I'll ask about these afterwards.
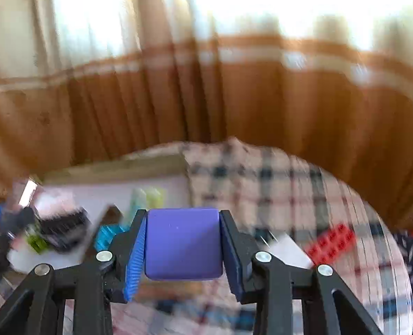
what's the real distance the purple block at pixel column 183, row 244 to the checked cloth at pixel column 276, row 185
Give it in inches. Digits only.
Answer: 9.3
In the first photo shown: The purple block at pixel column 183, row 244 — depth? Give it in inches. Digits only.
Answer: 3.8
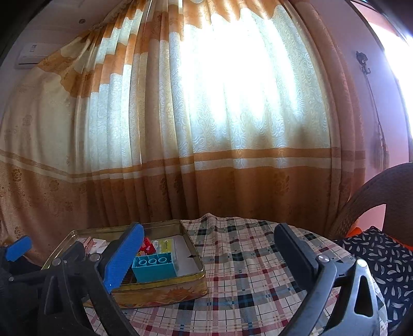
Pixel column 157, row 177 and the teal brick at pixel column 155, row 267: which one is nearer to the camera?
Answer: teal brick at pixel column 155, row 267
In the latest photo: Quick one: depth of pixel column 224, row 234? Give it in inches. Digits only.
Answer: 14.1
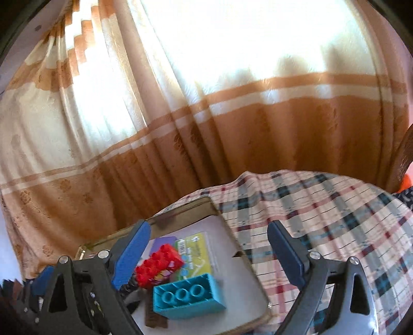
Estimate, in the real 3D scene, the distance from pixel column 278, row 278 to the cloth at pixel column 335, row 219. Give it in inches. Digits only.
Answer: 4.5
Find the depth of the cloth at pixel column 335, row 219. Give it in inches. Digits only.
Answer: 6.4
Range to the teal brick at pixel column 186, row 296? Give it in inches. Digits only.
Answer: 4.6
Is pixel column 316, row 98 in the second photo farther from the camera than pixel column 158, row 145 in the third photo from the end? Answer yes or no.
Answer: No.
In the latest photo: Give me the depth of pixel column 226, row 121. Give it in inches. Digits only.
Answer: 17.0
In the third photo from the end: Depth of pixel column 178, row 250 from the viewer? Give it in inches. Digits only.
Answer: 3.7
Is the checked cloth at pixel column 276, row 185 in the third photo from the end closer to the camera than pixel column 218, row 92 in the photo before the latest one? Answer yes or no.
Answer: Yes.
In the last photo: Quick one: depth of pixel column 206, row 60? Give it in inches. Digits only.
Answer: 13.9
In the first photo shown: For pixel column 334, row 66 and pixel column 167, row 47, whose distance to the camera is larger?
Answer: pixel column 167, row 47
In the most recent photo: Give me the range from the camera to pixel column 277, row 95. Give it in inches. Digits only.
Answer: 12.7
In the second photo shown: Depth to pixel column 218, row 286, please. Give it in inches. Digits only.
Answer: 8.0
